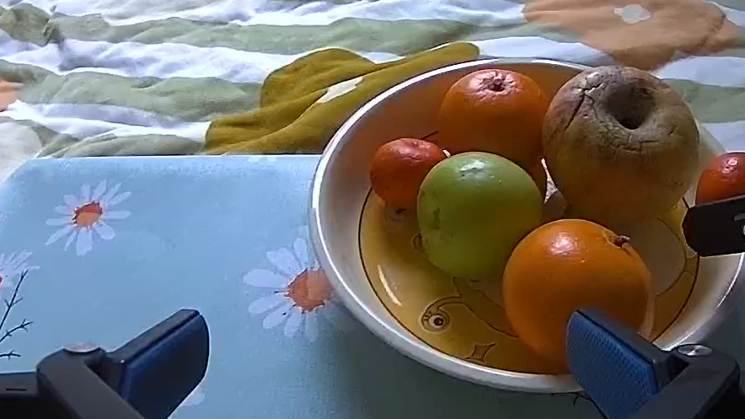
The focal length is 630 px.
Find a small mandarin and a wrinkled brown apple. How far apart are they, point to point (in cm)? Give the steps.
Small mandarin: at (403, 168), depth ≈ 28.4 cm
Wrinkled brown apple: at (619, 137), depth ≈ 24.6 cm
Offset in the image plane ≈ 8.9 cm
Depth offset = 28.4 − 24.6 = 3.8 cm
Distance = √(offset in the image plane² + depth offset²) = √(8.9² + 3.8²) = 9.7 cm
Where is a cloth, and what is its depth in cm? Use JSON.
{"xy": [127, 265], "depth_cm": 29.8}
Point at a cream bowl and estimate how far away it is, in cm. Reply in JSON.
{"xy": [332, 256], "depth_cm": 25.0}
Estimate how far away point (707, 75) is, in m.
0.669
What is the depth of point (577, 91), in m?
0.263
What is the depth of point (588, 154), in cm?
25.0
